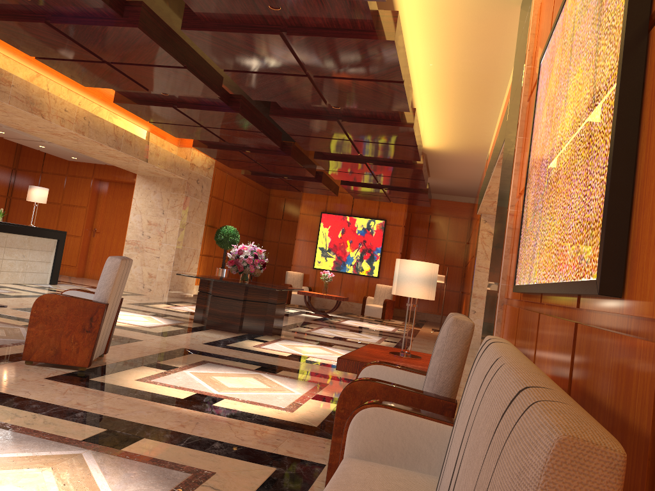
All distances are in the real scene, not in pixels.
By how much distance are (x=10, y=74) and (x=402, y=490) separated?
8003mm

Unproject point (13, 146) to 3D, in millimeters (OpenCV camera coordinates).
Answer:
(-8618, -2105, 15537)

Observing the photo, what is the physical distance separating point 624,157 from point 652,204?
8.2 inches

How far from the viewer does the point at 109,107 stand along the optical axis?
34.5 feet

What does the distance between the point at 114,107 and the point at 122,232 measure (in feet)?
17.5

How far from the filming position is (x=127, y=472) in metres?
2.72

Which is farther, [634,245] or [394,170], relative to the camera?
[394,170]

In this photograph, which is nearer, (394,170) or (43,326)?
(43,326)

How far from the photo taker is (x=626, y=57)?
1507 millimetres

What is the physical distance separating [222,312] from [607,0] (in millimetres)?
7380

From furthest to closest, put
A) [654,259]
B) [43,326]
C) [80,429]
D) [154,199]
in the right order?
[154,199]
[43,326]
[80,429]
[654,259]

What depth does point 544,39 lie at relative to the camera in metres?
3.92

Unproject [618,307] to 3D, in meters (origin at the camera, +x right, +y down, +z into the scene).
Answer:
(0.76, 0.22, 1.47)

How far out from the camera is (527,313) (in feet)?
10.2

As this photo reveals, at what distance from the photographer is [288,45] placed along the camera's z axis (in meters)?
5.76

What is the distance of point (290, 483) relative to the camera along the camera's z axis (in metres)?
2.88

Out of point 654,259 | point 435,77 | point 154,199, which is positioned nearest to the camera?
point 654,259

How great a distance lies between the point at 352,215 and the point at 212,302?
29.4ft

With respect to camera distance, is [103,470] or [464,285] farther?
[464,285]

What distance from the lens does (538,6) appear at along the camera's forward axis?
468 cm

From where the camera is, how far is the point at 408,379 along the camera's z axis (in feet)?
10.9

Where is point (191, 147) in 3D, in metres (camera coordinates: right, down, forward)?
(-3.16, -1.75, 13.17)

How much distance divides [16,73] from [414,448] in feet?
27.6
